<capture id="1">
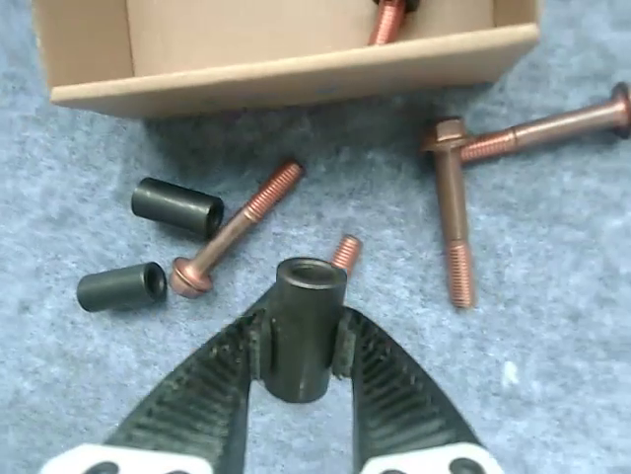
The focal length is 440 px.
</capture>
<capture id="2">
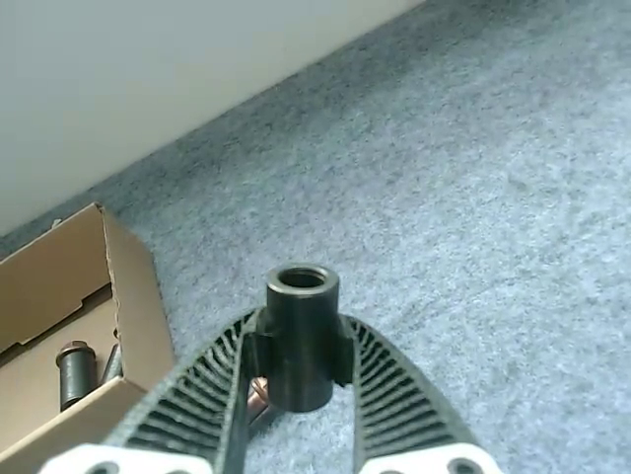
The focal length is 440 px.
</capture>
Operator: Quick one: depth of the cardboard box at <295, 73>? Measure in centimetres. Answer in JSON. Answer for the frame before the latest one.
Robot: {"value_cm": 13.3}
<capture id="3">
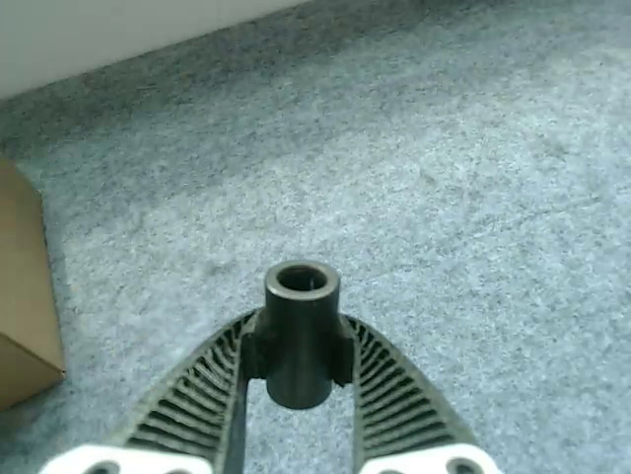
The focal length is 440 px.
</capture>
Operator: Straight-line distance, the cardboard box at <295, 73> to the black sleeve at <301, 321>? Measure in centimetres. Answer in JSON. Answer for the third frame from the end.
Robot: {"value_cm": 7.3}
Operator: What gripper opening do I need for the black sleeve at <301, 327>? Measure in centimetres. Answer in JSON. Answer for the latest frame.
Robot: {"value_cm": 2.3}
